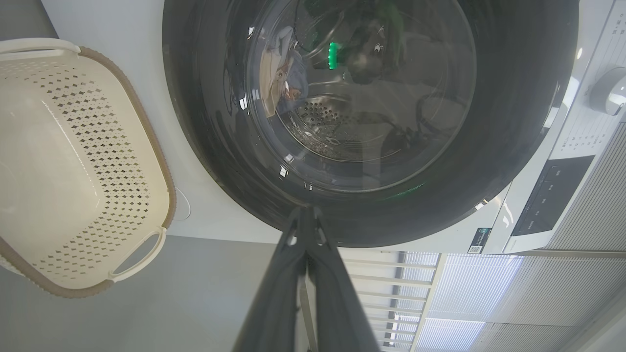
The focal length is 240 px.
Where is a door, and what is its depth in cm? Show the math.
Position in the image: (514, 147)
Edges: (180, 123), (543, 123)
Size in pixels = 543 - 180 = 363 px
True size ≈ 44.1 cm
Depth = focal length × true size / size in pixels = 240 × 44.1 / 363 = 29.2 cm
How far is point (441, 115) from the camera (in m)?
0.313
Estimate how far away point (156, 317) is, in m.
0.531
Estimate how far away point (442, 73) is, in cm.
30.1
